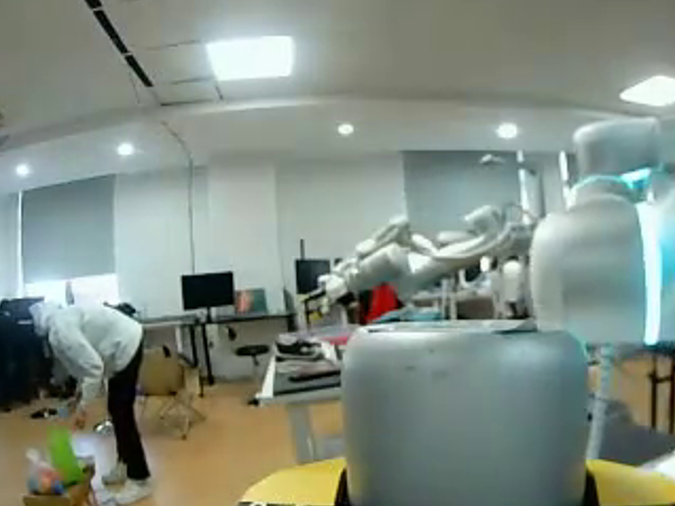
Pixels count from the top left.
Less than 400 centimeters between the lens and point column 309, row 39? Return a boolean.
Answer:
true
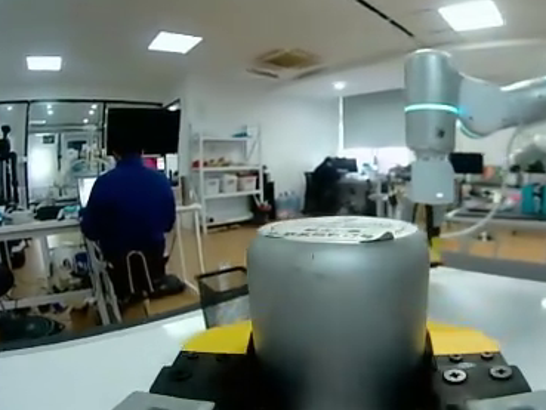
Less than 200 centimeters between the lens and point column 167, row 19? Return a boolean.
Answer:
false
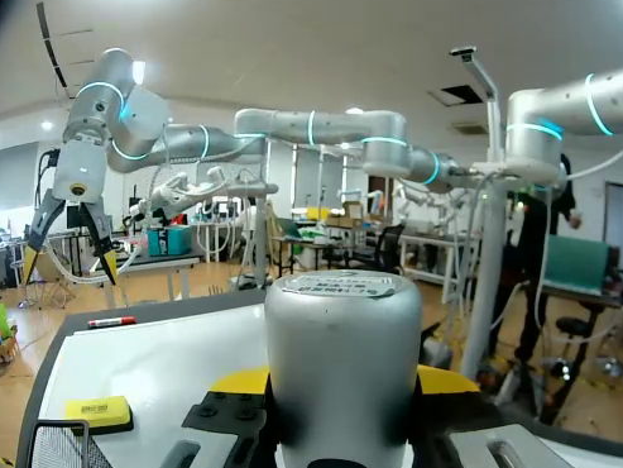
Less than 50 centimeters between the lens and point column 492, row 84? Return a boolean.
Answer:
false
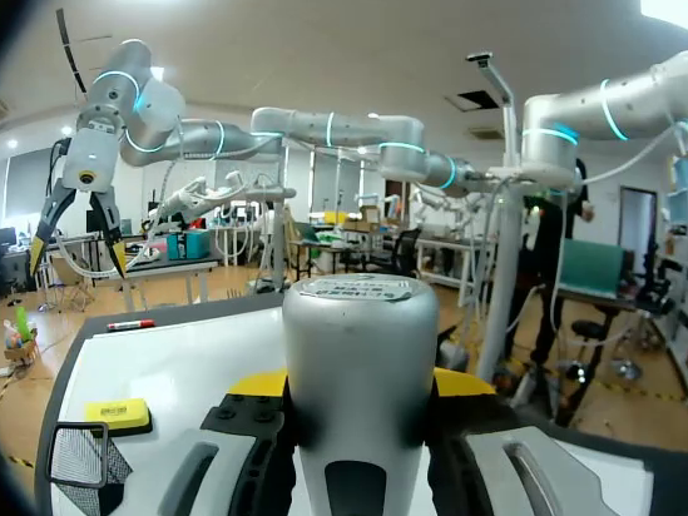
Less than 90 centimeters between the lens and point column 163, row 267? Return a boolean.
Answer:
false
